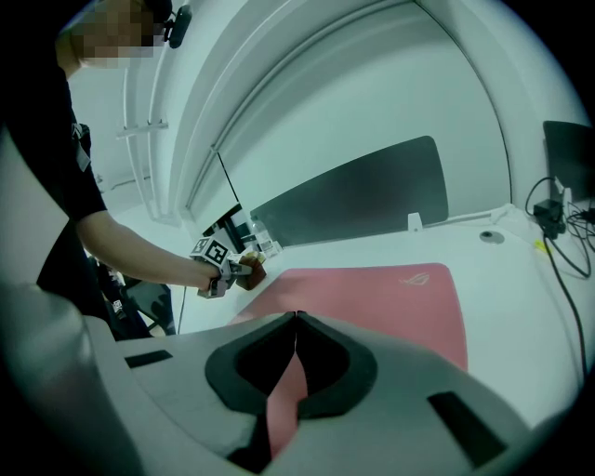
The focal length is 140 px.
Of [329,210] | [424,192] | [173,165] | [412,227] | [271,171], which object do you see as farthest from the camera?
[173,165]

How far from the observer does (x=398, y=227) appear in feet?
1.241

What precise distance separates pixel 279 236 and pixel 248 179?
670mm

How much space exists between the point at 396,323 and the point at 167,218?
12.017 ft

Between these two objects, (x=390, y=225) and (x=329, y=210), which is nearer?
(x=390, y=225)

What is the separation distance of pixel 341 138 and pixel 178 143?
1.540 metres

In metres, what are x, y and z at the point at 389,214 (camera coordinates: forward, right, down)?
(0.378, 0.278, -0.080)

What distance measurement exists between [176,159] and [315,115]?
162.9 centimetres

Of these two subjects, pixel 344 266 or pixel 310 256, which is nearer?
pixel 344 266

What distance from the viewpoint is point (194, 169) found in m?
1.358

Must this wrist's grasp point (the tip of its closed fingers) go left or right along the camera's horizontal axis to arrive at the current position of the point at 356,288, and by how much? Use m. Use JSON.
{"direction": "right", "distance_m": 0.130}

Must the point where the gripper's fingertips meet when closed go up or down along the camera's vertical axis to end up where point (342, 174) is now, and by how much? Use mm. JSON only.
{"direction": "up", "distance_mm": 258}

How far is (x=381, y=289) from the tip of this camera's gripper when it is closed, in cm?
21.5

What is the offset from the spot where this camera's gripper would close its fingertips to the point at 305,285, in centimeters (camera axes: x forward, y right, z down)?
(25.1, 2.9, 6.5)

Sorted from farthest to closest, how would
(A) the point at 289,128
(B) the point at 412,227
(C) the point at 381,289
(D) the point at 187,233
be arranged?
(D) the point at 187,233 > (A) the point at 289,128 > (B) the point at 412,227 > (C) the point at 381,289

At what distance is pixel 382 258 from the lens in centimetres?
31.7

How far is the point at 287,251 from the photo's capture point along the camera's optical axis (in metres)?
0.664

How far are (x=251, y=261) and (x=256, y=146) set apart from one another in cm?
85.6

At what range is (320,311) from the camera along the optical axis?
255 mm

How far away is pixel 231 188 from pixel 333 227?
1.140m

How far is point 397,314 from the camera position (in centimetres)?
17.5

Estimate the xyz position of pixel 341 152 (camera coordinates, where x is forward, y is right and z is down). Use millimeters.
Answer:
(611, 220, -432)

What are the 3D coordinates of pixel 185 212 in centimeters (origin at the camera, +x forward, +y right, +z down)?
(223.9, -210.8, -53.7)

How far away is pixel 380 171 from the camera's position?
1.105ft

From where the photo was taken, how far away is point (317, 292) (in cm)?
31.4

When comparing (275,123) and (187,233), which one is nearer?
(275,123)

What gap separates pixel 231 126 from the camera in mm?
903
